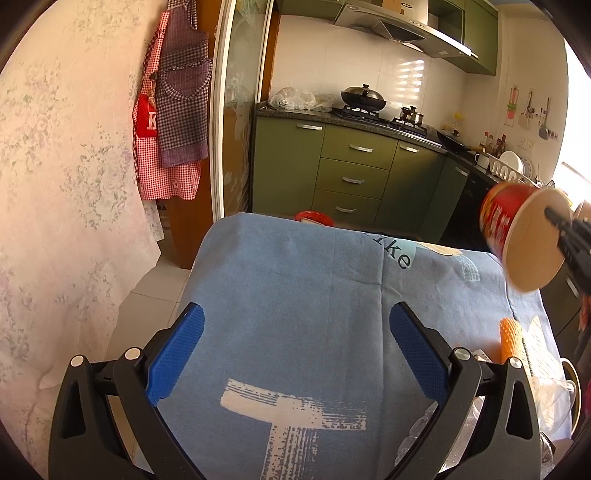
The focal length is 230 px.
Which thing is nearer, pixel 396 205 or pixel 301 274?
pixel 301 274

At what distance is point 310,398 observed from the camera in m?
0.15

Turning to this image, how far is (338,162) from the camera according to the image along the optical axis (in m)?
1.31

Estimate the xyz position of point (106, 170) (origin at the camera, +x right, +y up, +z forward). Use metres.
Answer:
(-0.588, 0.231, 0.506)

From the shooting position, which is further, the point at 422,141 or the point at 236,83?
the point at 422,141

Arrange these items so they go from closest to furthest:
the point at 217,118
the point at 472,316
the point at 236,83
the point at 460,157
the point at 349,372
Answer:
the point at 349,372, the point at 472,316, the point at 217,118, the point at 236,83, the point at 460,157

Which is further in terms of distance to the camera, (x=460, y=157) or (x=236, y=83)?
(x=460, y=157)

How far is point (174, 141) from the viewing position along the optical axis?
68.0 cm

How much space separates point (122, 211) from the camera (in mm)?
628

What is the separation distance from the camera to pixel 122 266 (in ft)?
2.17

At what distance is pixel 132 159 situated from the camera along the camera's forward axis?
62.2 centimetres

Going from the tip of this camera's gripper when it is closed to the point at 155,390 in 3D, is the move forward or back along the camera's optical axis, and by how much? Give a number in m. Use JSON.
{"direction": "back", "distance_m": 0.075}

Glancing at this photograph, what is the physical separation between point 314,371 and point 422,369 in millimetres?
125

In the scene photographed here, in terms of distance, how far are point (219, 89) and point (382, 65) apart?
1.50m

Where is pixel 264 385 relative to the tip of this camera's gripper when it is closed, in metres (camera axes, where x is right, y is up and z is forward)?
(-0.023, -0.082, 0.029)

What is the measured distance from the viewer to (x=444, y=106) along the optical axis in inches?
54.77

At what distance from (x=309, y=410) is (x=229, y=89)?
3.115ft

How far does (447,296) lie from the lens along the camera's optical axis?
0.820 ft

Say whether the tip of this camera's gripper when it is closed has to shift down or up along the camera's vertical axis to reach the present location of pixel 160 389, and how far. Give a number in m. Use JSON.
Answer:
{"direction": "down", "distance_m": 0.018}

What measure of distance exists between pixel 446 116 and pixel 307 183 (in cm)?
147.8

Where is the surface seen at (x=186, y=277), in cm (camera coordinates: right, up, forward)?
(-57.1, -18.5, 111.9)

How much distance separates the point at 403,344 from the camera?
0.09 metres

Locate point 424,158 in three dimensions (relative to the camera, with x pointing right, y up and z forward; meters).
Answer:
(0.866, 0.556, 1.239)

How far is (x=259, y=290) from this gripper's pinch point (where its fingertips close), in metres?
0.11

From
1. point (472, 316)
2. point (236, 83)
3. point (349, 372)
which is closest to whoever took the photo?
point (349, 372)

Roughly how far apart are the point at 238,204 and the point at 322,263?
1015 mm

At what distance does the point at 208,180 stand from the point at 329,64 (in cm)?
136.9
